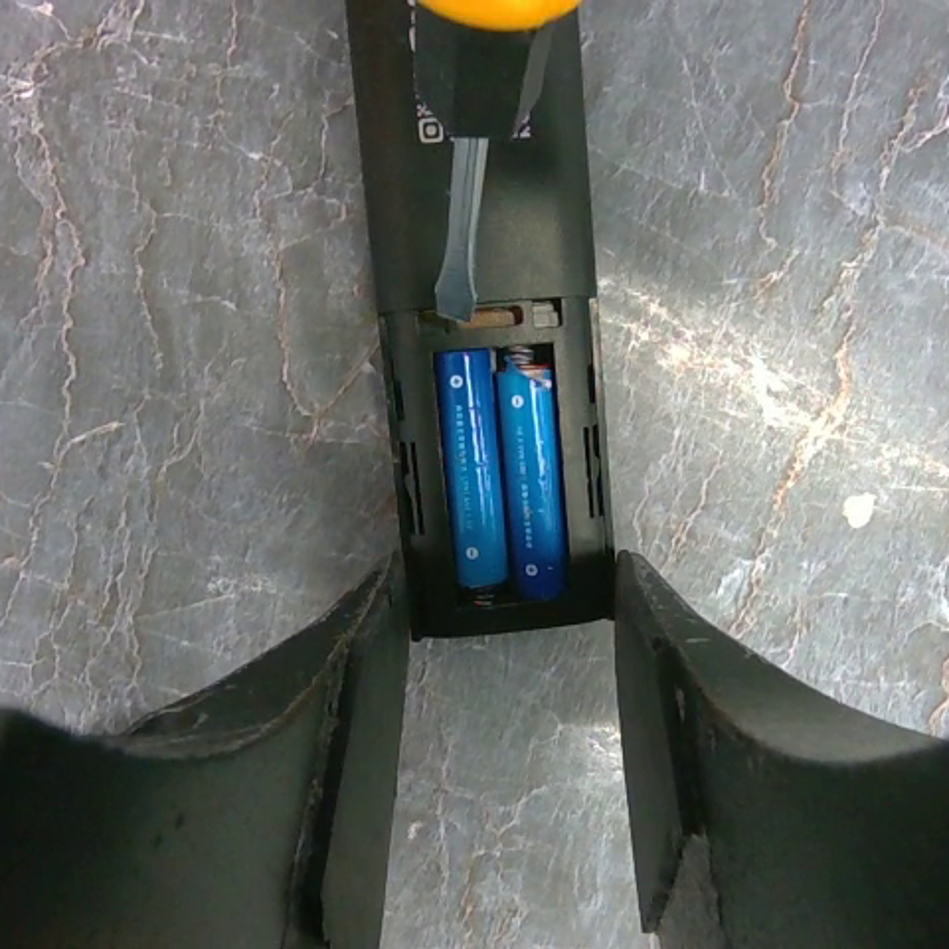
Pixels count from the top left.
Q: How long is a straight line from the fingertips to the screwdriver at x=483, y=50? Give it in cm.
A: 9.9
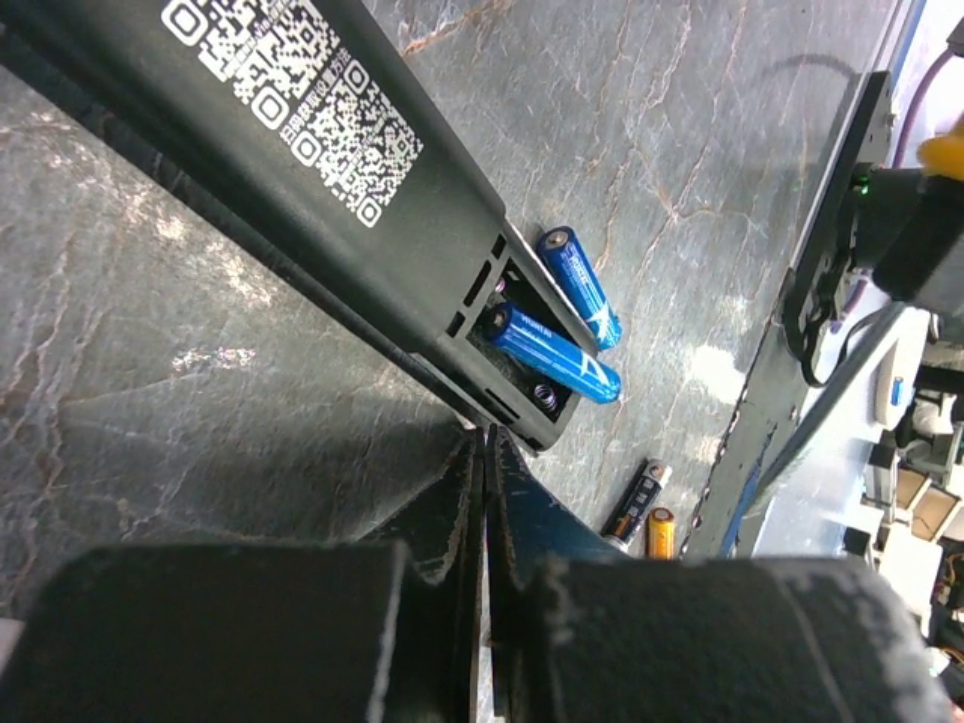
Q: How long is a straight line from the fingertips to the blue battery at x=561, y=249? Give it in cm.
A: 5.3
